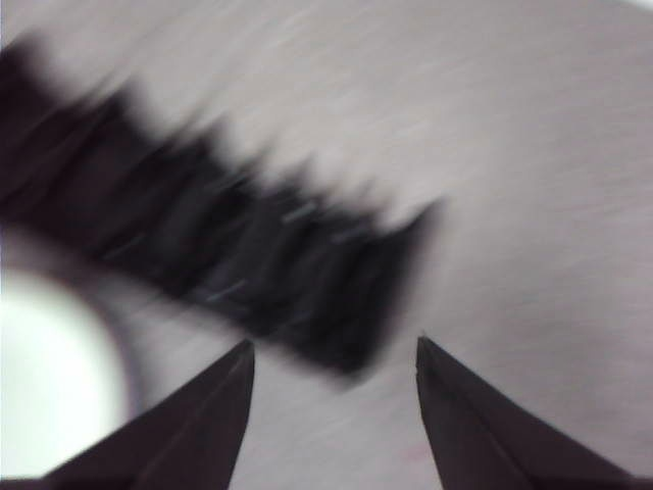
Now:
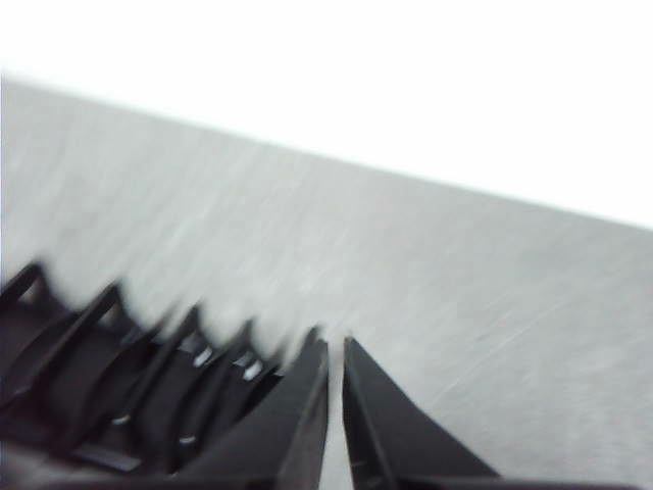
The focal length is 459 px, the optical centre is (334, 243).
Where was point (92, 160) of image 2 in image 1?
out of view
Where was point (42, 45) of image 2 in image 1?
out of view
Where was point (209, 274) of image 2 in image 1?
[303, 104]
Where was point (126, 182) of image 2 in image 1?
out of view
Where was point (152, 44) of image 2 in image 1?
out of view
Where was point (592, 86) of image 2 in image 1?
out of view
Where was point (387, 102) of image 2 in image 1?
out of view
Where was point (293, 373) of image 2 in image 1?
on the gripper
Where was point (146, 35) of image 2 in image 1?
out of view
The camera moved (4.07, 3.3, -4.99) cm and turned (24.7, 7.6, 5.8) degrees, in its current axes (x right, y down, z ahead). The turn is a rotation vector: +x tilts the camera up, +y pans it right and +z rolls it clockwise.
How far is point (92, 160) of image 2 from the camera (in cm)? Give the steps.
In image 1: out of view, so can't triangulate
Estimated depth ≈ 58.6 cm
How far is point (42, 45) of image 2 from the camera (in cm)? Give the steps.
In image 1: out of view, so can't triangulate
Estimated depth ≈ 72.5 cm
